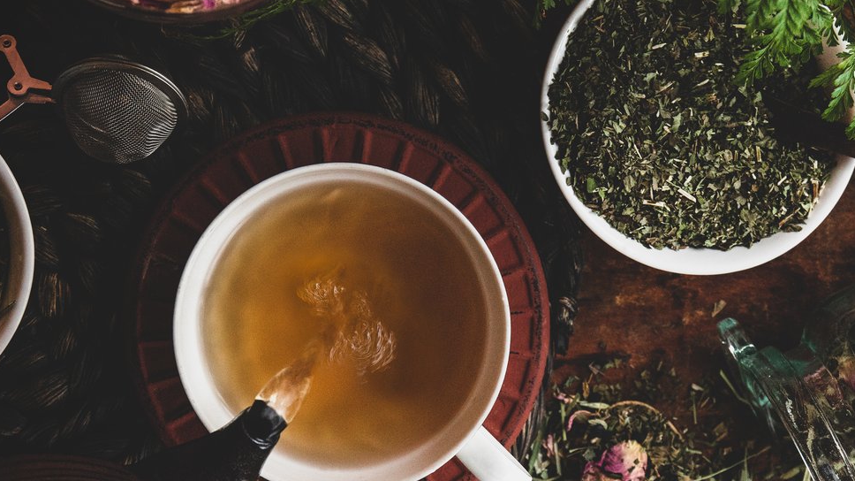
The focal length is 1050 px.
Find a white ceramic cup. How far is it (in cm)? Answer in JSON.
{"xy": [408, 461], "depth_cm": 31.7}
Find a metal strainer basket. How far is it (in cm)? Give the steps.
Location: (118, 108)
Edge pixels: (54, 91), (177, 123)
Size in pixels = √((177 - 54)² + (123 - 91)²) = 127 px
Actual size ≈ 4.1 cm
Distance = focal length · actual size / size in pixels = 1050 · 4.1 / 127 = 33.9 cm
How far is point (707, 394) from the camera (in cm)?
38.7
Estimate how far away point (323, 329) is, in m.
0.33
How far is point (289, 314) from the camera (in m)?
0.33
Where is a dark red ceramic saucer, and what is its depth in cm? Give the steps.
Location: (382, 153)
Edge pixels: (181, 181), (528, 415)
Size in pixels = √((528 - 181)² + (415 - 181)²) = 419 px
Actual size ≈ 13.5 cm
Distance = focal length · actual size / size in pixels = 1050 · 13.5 / 419 = 33.8 cm
